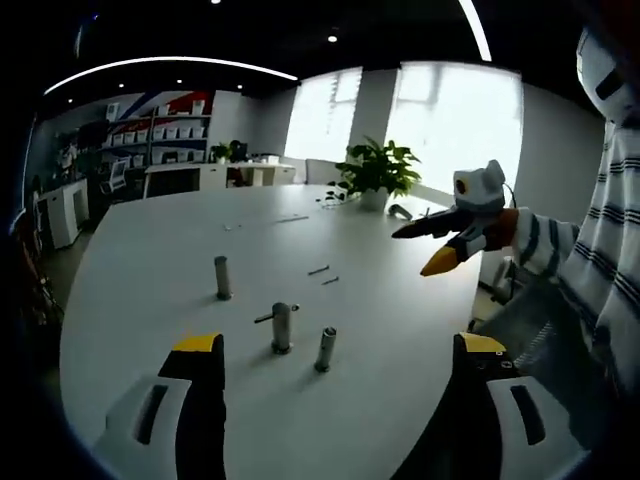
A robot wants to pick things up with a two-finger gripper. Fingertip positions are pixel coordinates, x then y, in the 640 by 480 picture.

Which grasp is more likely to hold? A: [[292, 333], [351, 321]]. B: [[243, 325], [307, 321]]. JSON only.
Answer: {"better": "B", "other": "finger_hits_object"}

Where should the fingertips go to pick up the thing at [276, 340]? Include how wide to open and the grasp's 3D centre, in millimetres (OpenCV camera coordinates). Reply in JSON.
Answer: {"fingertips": [[251, 349], [307, 312]], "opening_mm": 87, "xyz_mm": [-59, 92, 213]}

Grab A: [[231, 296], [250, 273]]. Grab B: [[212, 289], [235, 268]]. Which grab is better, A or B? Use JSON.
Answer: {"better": "B", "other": "misses"}

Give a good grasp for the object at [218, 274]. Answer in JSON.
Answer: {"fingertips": [[209, 278], [235, 276]]}

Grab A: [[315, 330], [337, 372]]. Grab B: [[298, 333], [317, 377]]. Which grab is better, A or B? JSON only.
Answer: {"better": "A", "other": "slips"}

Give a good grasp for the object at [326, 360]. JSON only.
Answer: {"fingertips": [[309, 346], [342, 353]]}

